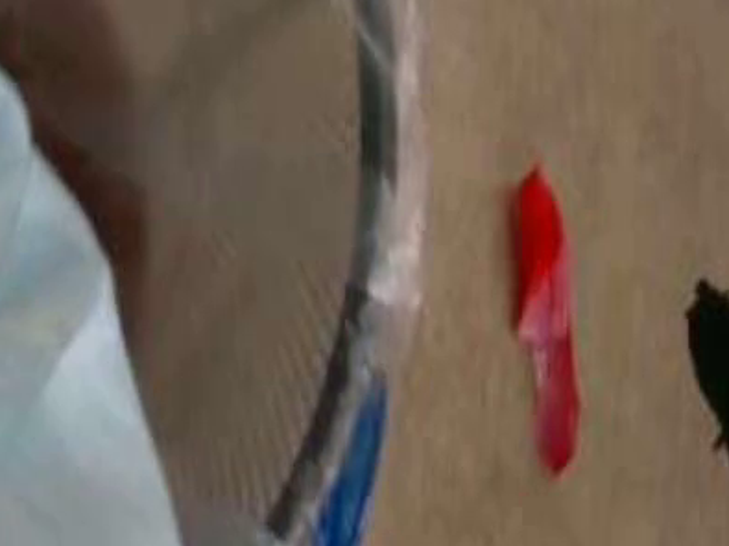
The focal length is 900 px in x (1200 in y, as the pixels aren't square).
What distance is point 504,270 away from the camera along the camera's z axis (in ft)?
2.940

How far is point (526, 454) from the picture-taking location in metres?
0.902

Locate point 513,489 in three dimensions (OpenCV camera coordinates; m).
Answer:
(0.142, 0.158, 0.885)

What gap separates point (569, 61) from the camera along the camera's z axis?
0.995 meters

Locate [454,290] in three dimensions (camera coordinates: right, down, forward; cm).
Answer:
(8.0, 1.3, 84.6)

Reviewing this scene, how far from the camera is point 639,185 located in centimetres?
107.4

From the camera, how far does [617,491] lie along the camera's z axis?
1.006 meters

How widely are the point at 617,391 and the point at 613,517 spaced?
4.03 inches

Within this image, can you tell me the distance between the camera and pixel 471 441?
848mm

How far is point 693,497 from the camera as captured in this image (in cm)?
111.3

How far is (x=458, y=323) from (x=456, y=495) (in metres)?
0.118

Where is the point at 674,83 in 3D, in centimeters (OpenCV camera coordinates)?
(36.7, -16.9, 114.1)

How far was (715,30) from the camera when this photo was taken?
1.220 metres

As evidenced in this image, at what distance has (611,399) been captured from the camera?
3.309ft
